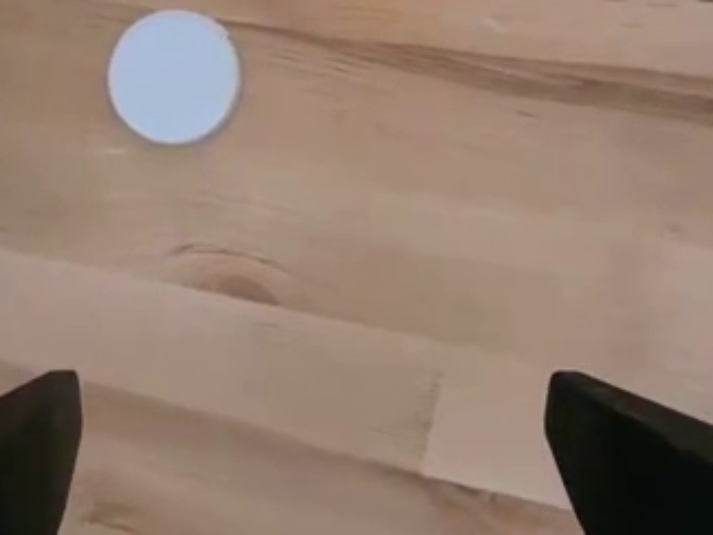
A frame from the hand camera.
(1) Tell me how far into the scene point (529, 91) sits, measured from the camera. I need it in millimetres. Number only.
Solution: 242
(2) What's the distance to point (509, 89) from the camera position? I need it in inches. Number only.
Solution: 9.5
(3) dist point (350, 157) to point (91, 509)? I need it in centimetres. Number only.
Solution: 15.8
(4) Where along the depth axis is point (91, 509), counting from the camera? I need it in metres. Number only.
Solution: 0.250
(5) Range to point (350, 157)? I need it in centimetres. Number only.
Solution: 24.3
